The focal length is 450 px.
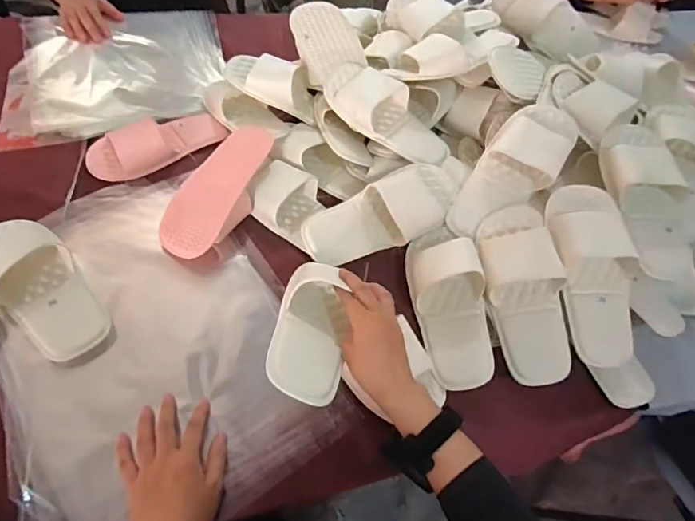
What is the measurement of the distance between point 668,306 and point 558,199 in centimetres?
20.5

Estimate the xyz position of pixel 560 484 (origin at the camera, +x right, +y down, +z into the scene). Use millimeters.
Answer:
(511, 538, 1079)

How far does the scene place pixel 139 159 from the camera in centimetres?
68.7

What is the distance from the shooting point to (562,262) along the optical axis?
57.2 cm

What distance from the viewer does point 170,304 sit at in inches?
23.37

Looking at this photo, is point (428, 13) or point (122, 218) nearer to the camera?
point (122, 218)

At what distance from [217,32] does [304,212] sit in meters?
0.51

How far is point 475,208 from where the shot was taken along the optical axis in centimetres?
64.1

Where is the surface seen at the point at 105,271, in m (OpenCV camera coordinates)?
(-0.317, 0.015, 0.596)

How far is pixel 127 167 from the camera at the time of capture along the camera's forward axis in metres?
0.68

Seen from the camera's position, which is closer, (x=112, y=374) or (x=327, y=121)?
(x=112, y=374)

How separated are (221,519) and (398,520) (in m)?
0.71

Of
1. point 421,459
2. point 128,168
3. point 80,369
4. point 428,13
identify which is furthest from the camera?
point 428,13

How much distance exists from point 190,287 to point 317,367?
243 mm

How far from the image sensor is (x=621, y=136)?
62.6 centimetres

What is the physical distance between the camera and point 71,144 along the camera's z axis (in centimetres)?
72.0

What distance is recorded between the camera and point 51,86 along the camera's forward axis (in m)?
0.81

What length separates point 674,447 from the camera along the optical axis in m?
0.75

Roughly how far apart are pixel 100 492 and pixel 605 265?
0.63 metres

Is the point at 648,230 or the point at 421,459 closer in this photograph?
the point at 421,459

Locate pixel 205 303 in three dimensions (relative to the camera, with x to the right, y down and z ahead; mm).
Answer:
(-186, 57, 594)

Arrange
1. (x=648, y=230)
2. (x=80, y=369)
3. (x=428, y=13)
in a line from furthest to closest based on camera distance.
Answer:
(x=428, y=13) → (x=648, y=230) → (x=80, y=369)

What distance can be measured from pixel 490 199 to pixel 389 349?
0.30 metres
